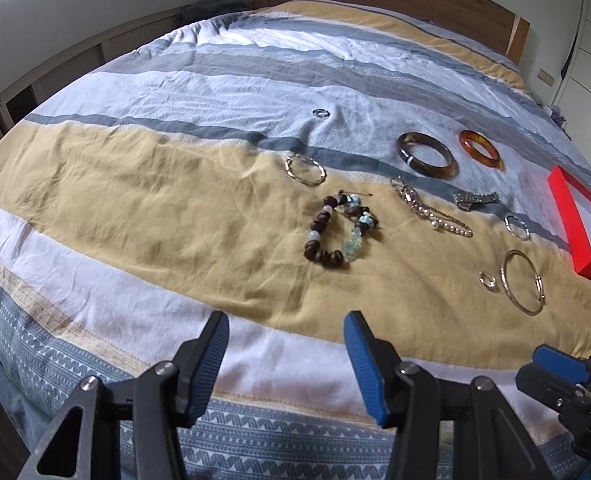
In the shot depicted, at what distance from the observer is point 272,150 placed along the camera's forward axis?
0.260 meters

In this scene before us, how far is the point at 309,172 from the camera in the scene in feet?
0.813

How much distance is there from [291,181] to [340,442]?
7.82 inches

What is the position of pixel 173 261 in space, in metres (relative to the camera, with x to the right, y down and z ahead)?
(-0.088, 0.016, 0.180)

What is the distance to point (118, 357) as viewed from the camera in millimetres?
131

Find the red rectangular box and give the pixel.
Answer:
(588, 236)

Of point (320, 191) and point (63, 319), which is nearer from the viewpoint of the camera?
point (63, 319)

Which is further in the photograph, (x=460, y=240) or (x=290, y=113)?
(x=290, y=113)

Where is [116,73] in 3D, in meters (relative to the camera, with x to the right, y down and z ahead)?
(-0.390, -0.372, 0.408)

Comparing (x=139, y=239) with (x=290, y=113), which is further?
(x=290, y=113)

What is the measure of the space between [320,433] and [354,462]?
0.95 inches

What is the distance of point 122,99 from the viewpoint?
0.325 m

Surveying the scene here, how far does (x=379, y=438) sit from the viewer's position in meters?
0.109

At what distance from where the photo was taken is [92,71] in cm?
42.5

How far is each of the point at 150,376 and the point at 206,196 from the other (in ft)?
0.562

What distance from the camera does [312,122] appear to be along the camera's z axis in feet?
0.973

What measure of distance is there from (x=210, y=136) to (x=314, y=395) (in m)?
0.262

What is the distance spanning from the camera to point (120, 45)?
36.84 inches
